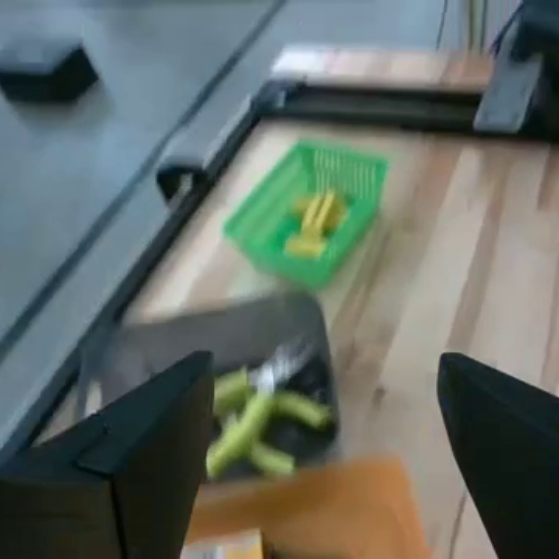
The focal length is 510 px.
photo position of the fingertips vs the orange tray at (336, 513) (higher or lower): higher
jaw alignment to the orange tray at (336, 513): 2.8 centimeters to the right; 21.6 centimeters down
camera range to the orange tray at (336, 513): 35.3 centimeters
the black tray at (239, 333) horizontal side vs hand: left
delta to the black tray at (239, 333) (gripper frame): 4.6 centimeters to the left; 12.8 centimeters down; 29.2 centimeters forward
